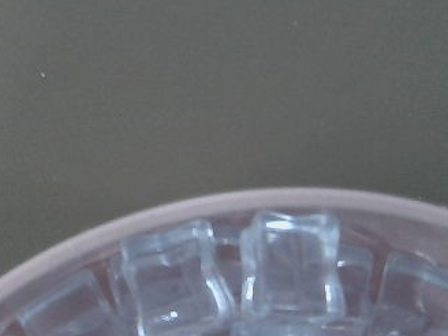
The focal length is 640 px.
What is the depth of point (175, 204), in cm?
21.3
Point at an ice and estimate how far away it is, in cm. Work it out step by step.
Pixel: (288, 250)
Endpoints: (243, 266), (335, 266)
Apparent size = 335 - 243 = 92 px
Real size ≈ 2.3 cm
Depth = focal length * real size / apparent size = 640 * 2.3 / 92 = 16.0 cm
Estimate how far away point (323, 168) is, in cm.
21.5
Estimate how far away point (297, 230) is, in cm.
15.5
